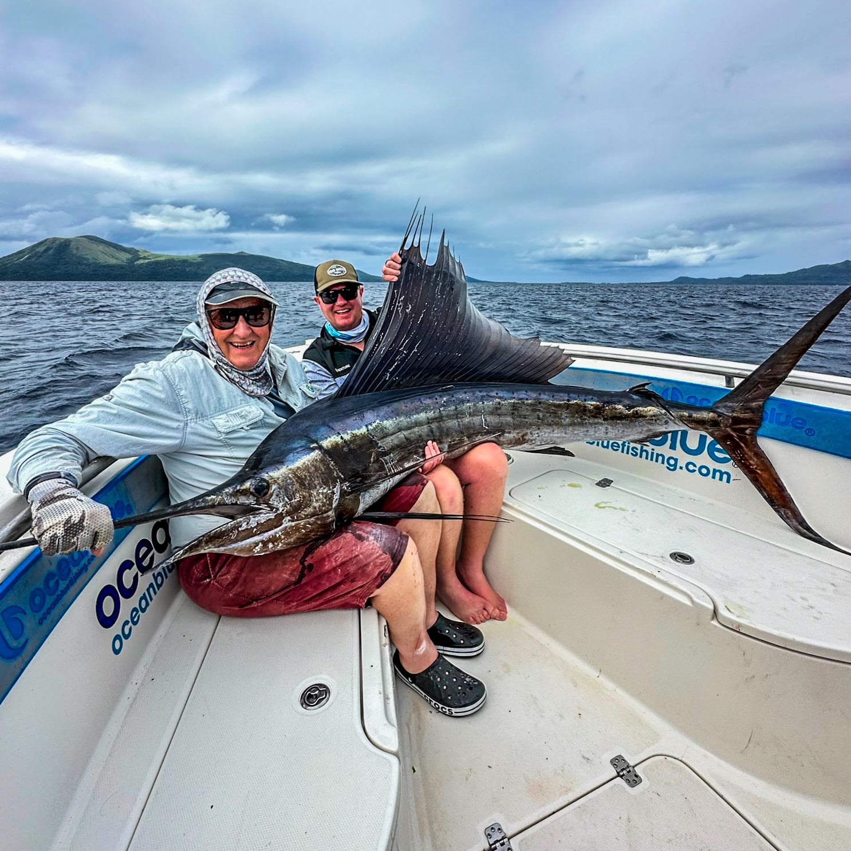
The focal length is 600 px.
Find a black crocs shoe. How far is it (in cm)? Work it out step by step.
Pixel: (445, 686)
Edges: (393, 665), (483, 702)
Size in the image = √((483 - 393)² + (702 - 665)²) = 97 px
Real size ≈ 23.7 cm
Depth = focal length × real size / size in the image = 600 × 23.7 / 97 = 146.6 cm
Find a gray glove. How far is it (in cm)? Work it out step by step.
Pixel: (67, 518)
Edges: (27, 493), (109, 543)
Size in the image = √((109 - 27)² + (543 - 493)²) = 96 px
Real size ≈ 16.5 cm
Depth = focal length × real size / size in the image = 600 × 16.5 / 96 = 103.1 cm
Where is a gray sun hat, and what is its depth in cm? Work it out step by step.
Pixel: (236, 288)
Edges: (206, 283), (267, 288)
Size in the image = √((267 - 206)² + (288 - 283)²) = 61 px
Real size ≈ 14.9 cm
Depth = focal length × real size / size in the image = 600 × 14.9 / 61 = 146.6 cm
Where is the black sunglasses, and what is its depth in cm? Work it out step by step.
Pixel: (236, 312)
Edges: (209, 318), (274, 314)
Size in the image = √((274 - 209)² + (318 - 314)²) = 65 px
Real size ≈ 15.7 cm
Depth = focal length × real size / size in the image = 600 × 15.7 / 65 = 144.9 cm
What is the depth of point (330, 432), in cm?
144.0
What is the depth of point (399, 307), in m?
1.694
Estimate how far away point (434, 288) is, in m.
1.761
